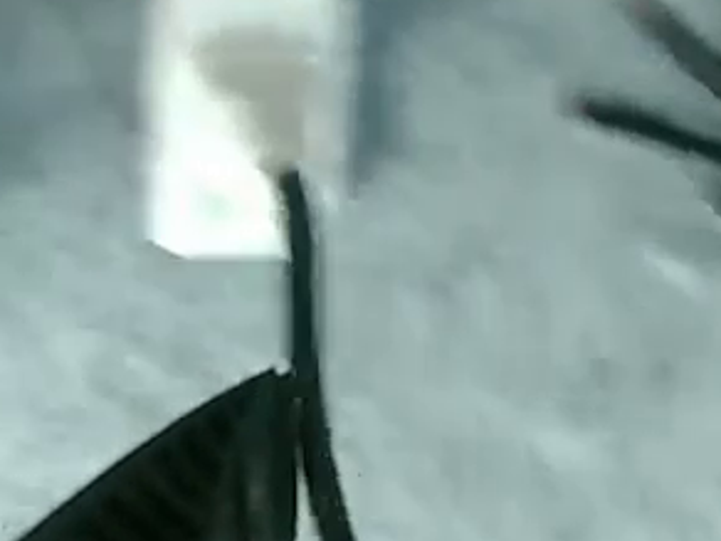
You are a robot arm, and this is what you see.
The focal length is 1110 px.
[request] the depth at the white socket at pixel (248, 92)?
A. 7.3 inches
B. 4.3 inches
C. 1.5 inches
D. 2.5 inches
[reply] A
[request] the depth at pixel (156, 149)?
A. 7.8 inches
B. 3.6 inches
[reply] A
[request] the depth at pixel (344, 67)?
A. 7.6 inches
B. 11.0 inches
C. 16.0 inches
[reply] A
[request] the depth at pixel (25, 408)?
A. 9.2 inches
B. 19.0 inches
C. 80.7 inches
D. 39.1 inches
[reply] A
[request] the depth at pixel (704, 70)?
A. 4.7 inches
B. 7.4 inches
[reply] B
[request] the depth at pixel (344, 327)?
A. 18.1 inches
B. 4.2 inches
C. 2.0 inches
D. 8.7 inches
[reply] D
